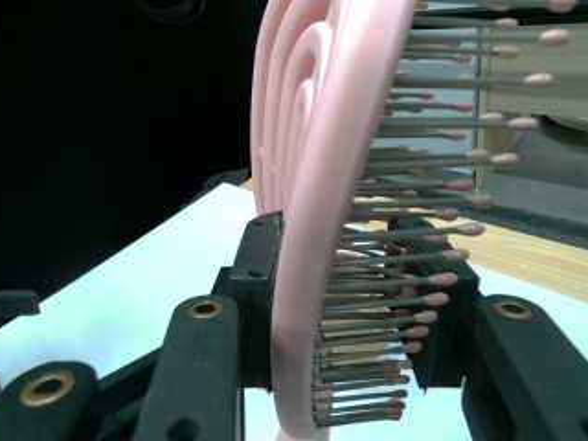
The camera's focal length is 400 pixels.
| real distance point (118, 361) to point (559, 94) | 55in |
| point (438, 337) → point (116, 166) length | 57in |
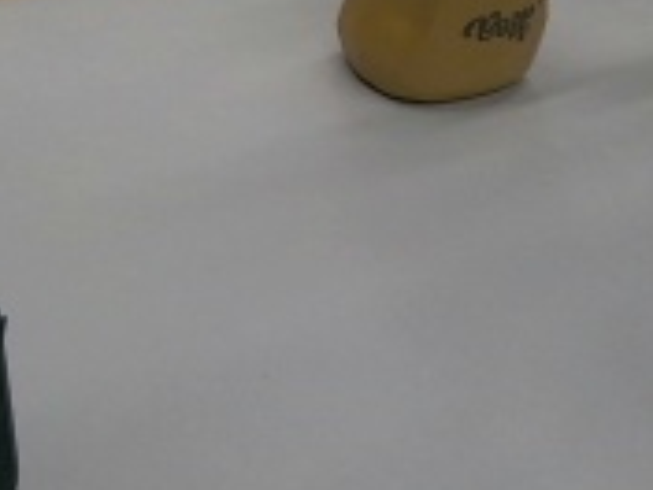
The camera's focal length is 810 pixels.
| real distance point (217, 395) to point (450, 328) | 3in |
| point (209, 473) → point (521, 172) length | 7in |
